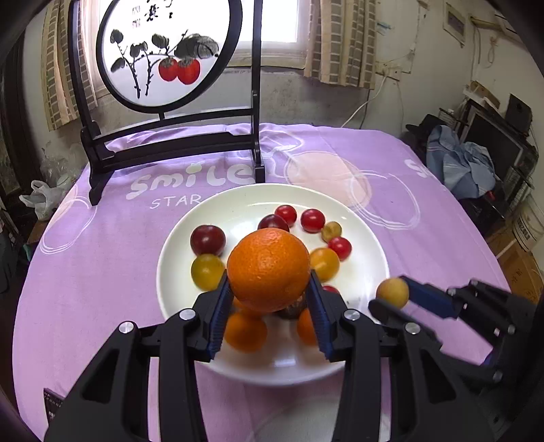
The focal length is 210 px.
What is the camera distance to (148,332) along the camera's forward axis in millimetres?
71

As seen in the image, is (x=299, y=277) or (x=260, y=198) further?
(x=260, y=198)

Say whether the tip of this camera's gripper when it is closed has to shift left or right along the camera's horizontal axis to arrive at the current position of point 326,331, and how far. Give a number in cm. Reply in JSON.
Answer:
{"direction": "right", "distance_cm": 2.2}

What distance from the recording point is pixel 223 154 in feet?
1.304

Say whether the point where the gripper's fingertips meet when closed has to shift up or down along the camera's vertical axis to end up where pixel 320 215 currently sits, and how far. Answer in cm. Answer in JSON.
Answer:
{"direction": "up", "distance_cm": 4.6}

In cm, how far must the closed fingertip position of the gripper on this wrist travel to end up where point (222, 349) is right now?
9.7

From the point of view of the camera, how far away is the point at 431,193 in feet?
1.128

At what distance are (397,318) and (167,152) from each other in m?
0.423

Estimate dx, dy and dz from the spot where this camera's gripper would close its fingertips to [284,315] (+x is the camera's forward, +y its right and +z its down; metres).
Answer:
(0.053, 0.015, 0.051)

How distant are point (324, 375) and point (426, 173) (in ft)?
1.661

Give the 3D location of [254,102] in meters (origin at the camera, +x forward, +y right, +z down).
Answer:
(0.306, -0.023, -0.202)

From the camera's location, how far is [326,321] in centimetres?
7.5

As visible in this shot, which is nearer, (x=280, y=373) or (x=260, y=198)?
(x=280, y=373)

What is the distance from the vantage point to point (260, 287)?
89 mm

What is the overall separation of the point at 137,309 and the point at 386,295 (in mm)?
246

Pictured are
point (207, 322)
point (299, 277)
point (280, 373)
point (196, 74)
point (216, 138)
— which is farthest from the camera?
point (216, 138)

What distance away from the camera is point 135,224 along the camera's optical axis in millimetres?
269

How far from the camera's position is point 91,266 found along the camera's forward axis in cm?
21.4

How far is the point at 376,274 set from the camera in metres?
0.210

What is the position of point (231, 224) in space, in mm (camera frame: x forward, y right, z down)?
(274, -49, 0)

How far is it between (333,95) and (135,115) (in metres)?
0.983

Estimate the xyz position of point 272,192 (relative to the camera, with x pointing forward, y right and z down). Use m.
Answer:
(0.298, 0.005, -0.046)

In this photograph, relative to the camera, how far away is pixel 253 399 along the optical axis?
0.466 ft

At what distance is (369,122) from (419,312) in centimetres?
109.1

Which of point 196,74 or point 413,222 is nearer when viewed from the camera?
point 196,74

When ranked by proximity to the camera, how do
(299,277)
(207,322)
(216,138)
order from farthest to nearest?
1. (216,138)
2. (299,277)
3. (207,322)

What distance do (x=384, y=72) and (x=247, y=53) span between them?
712mm
